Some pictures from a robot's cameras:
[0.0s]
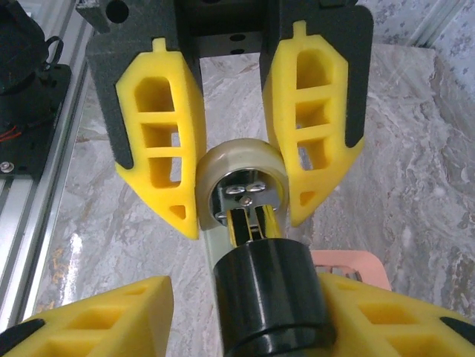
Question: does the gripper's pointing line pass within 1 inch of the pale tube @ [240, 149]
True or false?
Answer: false

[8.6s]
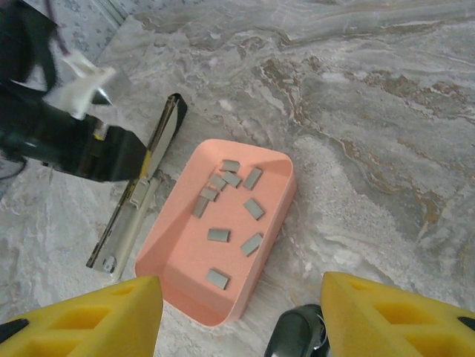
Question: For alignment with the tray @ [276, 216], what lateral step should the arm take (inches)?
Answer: Close to 1.4 inches to the right.

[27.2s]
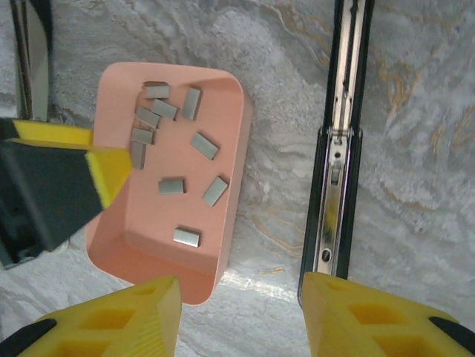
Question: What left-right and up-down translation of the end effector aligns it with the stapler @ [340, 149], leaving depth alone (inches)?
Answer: Just 2.7 inches to the right and 0.2 inches up.

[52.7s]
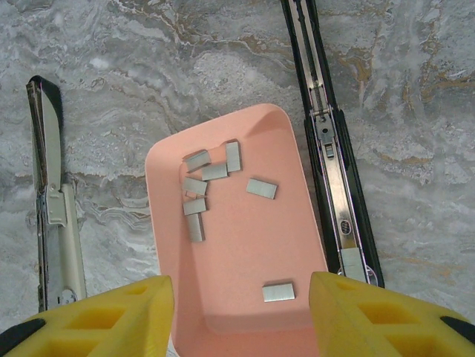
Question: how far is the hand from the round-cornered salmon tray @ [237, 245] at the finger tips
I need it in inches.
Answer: The gap is 6.5 inches.

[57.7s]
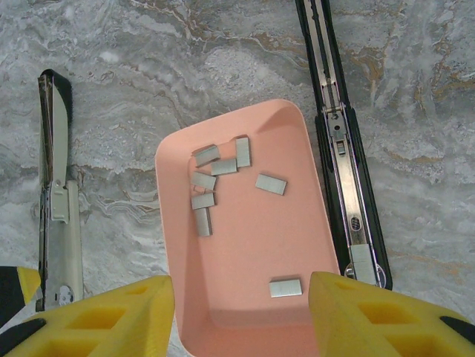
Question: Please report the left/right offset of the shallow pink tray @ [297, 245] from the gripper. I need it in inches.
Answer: Just about 1.9 inches to the right.

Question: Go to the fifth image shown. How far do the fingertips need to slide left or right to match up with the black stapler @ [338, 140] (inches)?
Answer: It's 2.9 inches to the right.

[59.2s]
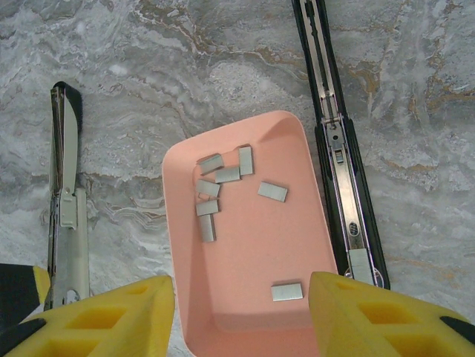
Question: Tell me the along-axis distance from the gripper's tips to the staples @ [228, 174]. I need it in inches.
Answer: Approx. 7.2 inches.

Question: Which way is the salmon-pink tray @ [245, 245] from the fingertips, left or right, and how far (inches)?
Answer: Looks like 0.2 inches to the right.

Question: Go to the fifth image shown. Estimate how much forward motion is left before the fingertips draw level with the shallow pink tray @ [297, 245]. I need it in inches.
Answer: 4.9 inches along the approach axis.

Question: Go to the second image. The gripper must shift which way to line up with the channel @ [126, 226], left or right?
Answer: My answer: left.

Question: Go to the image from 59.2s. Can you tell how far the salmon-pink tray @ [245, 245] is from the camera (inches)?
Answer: The salmon-pink tray @ [245, 245] sits about 10.5 inches away.

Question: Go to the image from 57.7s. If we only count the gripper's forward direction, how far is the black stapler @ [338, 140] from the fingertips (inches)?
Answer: 5.3 inches more.

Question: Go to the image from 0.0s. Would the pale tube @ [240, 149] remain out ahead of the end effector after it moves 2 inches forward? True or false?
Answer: false

